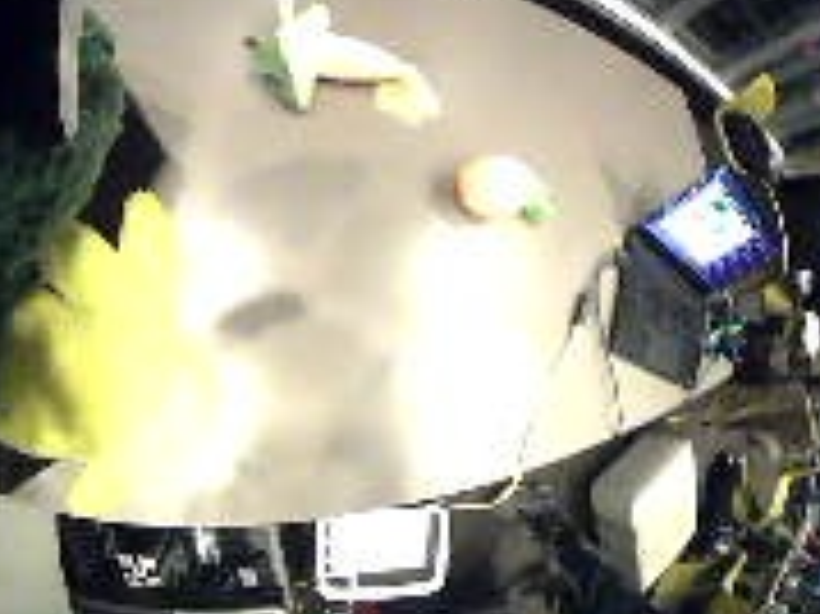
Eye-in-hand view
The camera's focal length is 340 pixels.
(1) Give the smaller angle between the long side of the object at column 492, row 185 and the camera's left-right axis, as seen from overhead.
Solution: 9 deg.
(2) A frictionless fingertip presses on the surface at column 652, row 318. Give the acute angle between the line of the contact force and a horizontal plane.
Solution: 90 deg.
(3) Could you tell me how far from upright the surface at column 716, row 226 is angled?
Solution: 22 deg.
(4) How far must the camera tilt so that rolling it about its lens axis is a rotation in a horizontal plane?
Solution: 20 deg.
